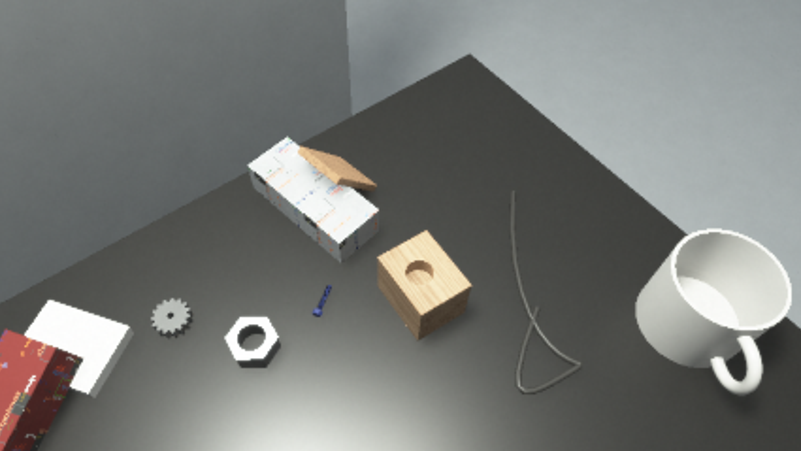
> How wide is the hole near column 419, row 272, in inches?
0.9
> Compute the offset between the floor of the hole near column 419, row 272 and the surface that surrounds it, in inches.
0.7
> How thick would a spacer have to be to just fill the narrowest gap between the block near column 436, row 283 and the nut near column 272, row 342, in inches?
4.0
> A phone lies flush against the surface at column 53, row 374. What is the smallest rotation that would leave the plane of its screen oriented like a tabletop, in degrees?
89
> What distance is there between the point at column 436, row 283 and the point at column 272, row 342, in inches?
5.7
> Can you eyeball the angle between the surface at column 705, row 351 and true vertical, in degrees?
0
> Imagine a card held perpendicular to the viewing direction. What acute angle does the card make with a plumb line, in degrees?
56
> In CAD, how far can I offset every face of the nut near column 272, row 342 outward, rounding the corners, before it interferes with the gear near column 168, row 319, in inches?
1.6
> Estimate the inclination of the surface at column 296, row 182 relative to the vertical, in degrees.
90
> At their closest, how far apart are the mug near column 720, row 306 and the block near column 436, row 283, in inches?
6.1
